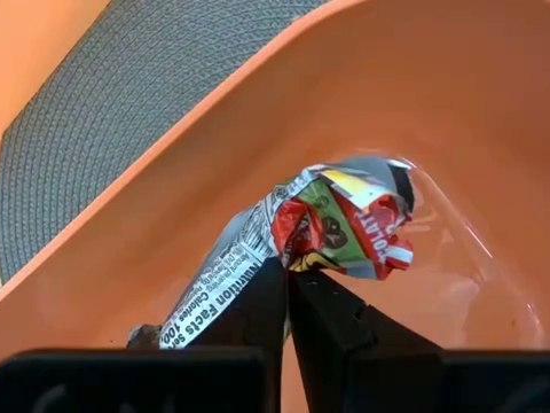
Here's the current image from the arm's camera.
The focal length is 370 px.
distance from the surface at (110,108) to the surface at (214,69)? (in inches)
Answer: About 2.7 inches
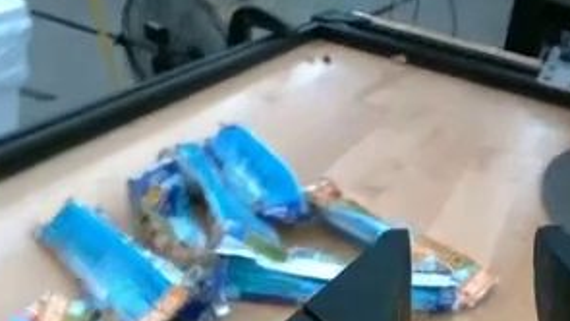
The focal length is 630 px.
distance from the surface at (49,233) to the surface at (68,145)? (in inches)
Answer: About 4.6 inches
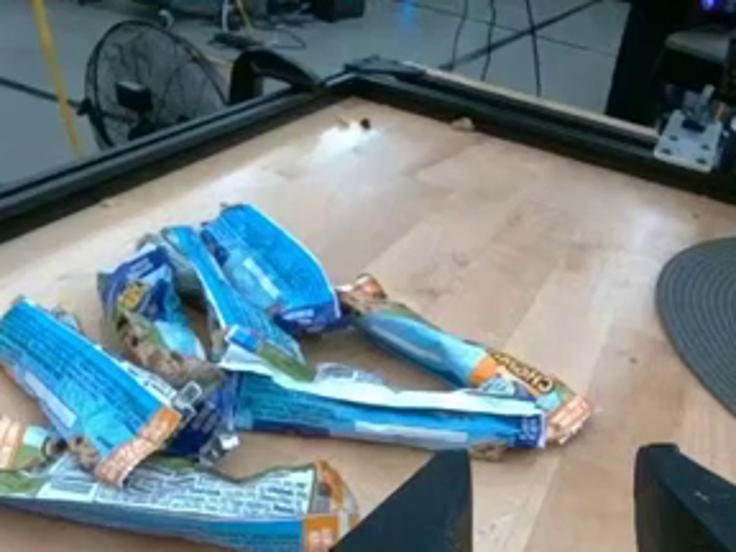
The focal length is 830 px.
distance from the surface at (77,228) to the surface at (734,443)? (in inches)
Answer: About 13.9 inches
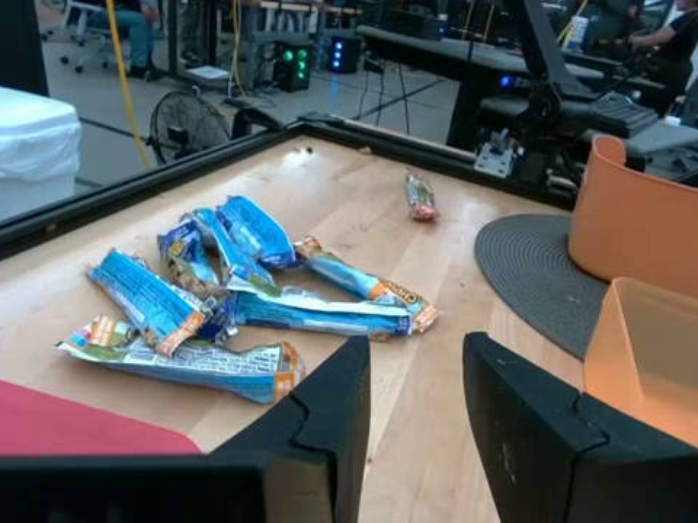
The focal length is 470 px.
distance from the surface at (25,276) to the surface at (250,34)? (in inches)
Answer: About 143.8 inches
